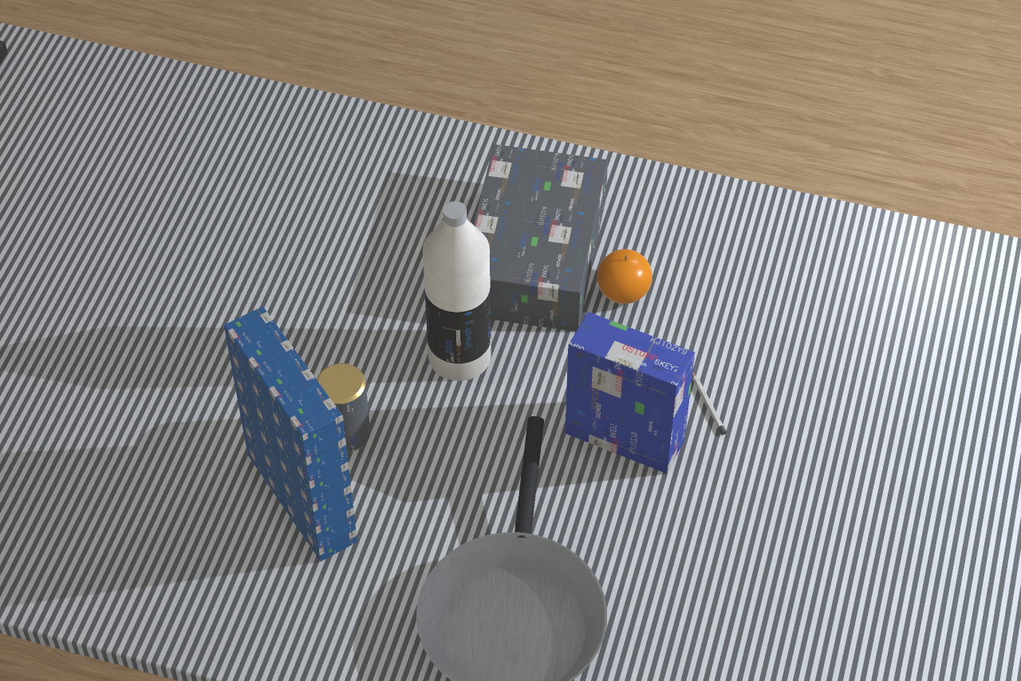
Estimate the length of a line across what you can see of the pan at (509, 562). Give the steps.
Real size ≈ 19.4 cm
Opposite edges: (419, 594), (561, 544)
Apparent size = √((561 − 419)² + (594 − 544)²) = 151 px
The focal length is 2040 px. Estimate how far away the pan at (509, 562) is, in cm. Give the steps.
Depth = focal length × real size ÷ apparent size = 2040 × 19.4 ÷ 151 = 262.1 cm
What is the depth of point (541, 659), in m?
2.564
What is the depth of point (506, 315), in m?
2.882
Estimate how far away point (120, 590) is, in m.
2.629
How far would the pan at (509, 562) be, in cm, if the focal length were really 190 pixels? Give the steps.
Depth = focal length × real size ÷ apparent size = 190 × 19.4 ÷ 151 = 24.4 cm
